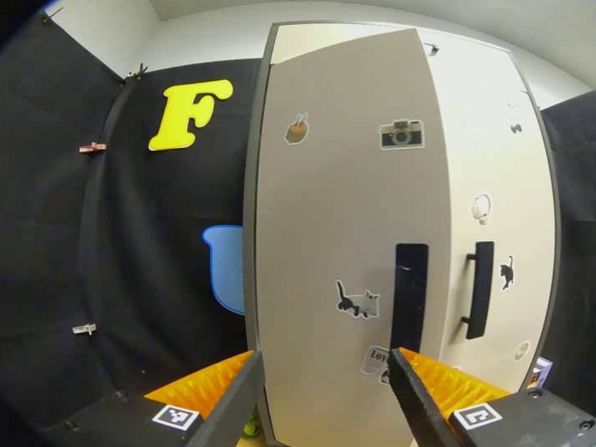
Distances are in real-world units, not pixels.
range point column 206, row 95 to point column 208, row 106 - 0.073 meters
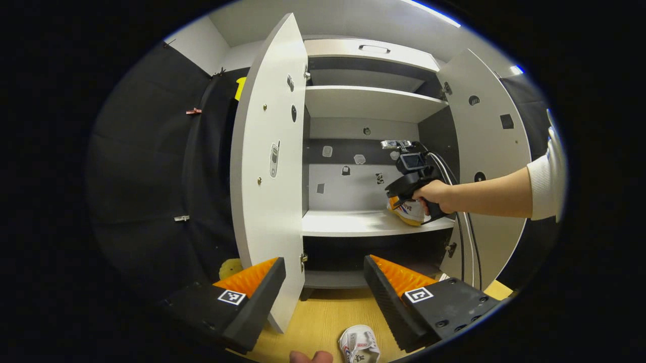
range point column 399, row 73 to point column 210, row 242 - 1.355 meters
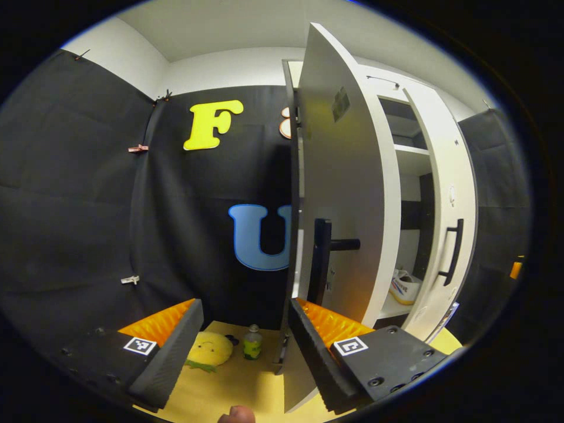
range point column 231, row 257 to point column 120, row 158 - 0.748 meters
